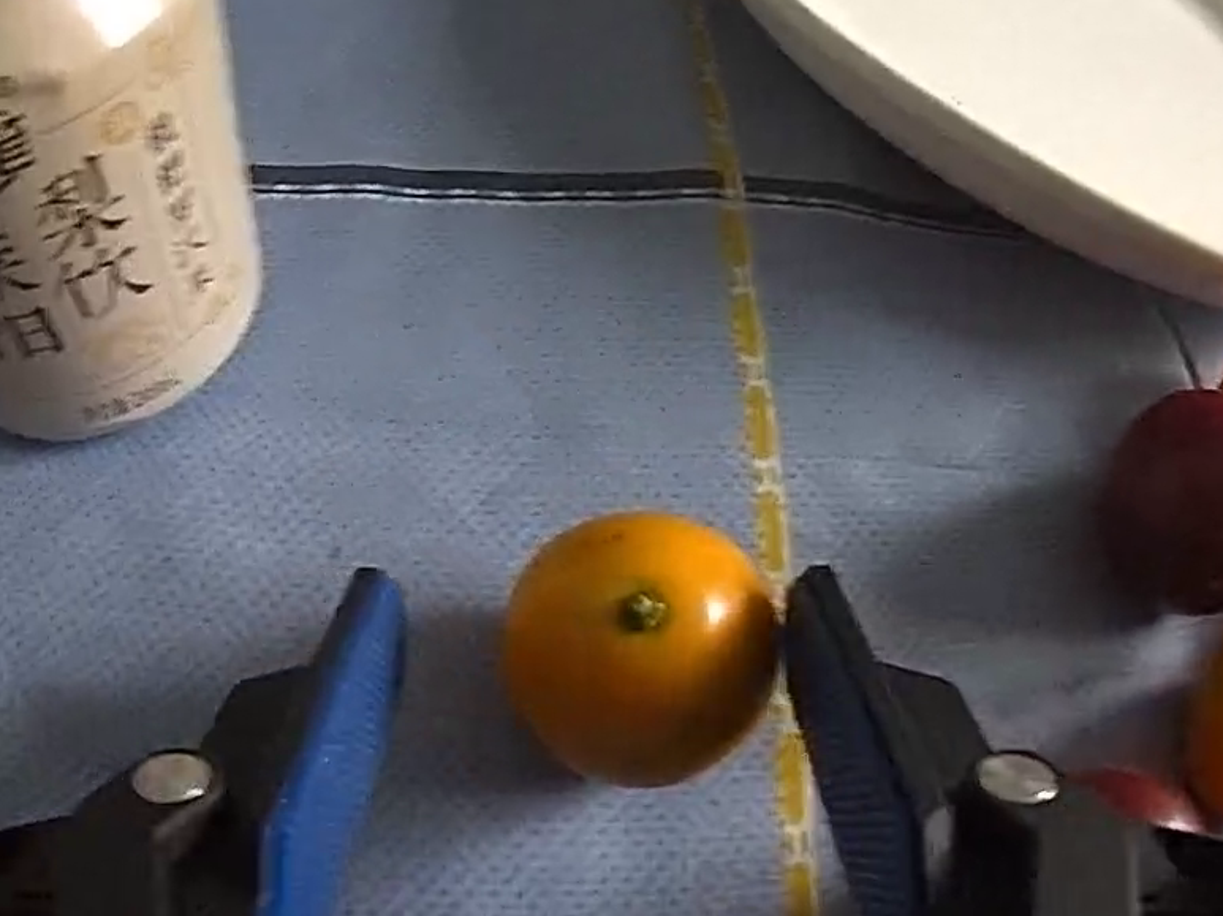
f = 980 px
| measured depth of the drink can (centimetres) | 9.5 |
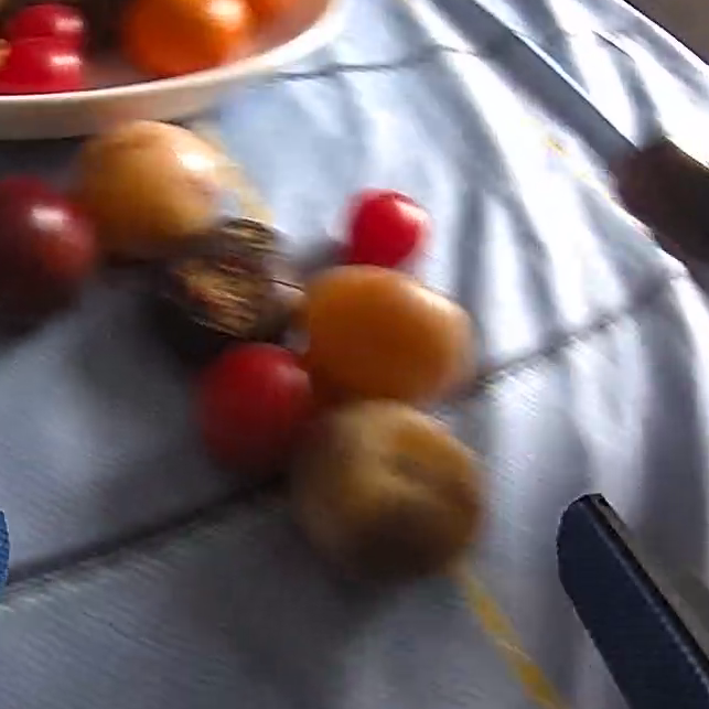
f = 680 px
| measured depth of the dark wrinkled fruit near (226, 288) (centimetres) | 17.7 |
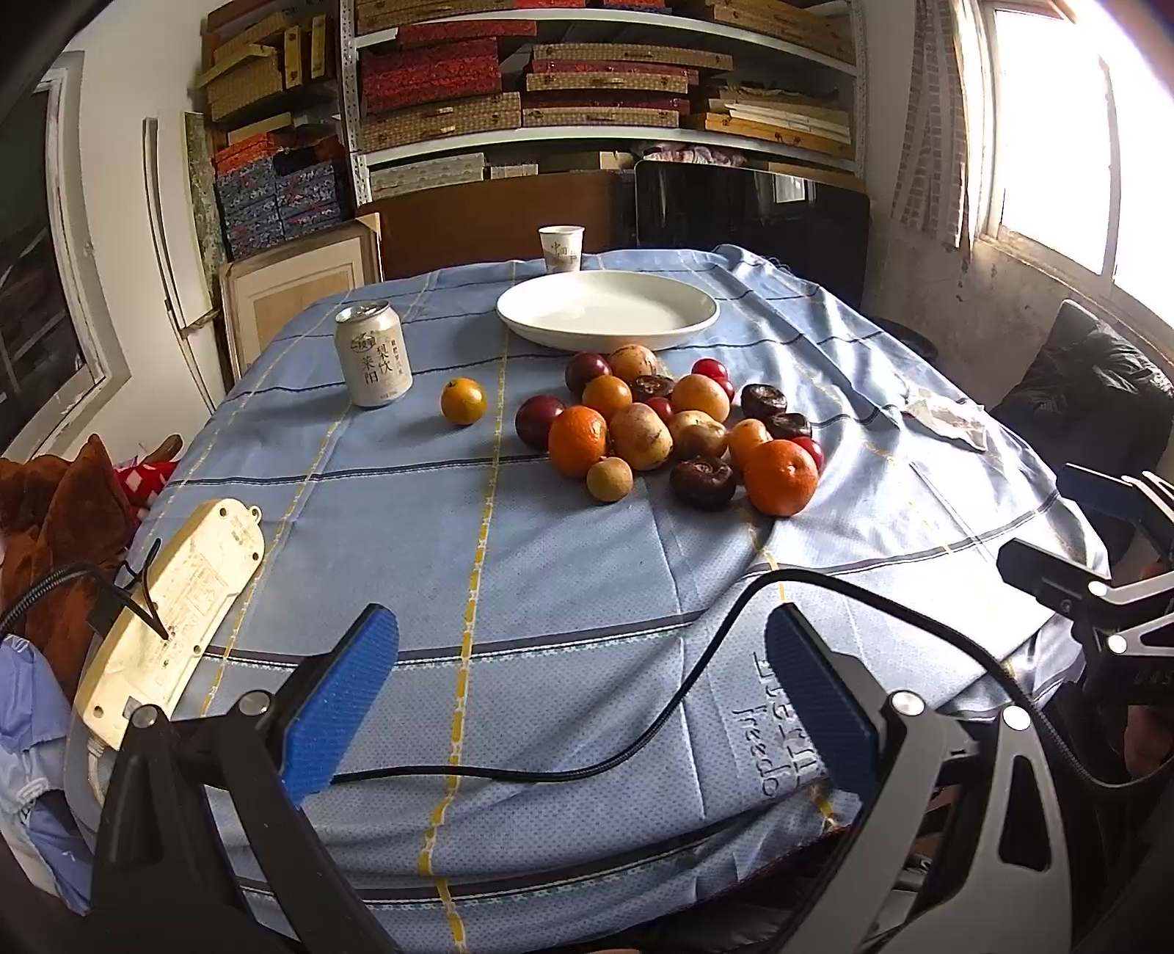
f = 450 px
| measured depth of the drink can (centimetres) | 34.5 |
